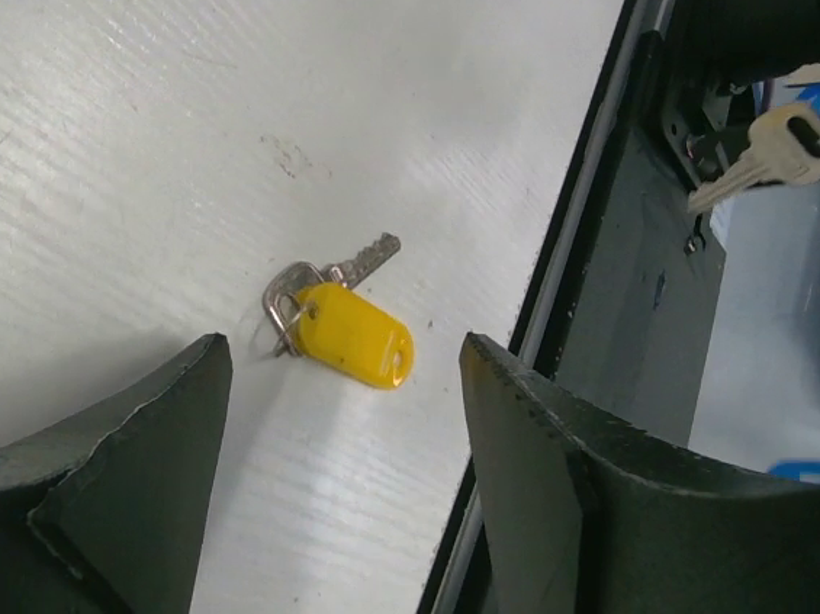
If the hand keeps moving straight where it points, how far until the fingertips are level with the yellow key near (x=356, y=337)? Estimated 0.9 inches.
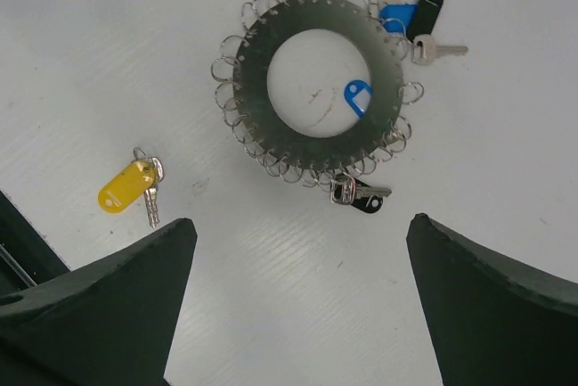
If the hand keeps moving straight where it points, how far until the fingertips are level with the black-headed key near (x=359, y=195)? Estimated 4.5 inches.
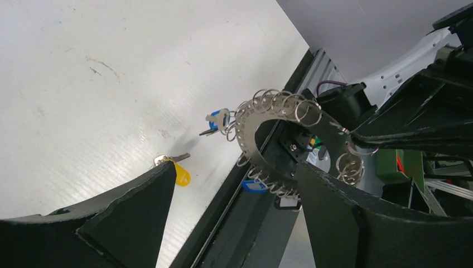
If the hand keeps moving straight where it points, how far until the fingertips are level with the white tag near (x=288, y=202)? Estimated 1.6 inches.
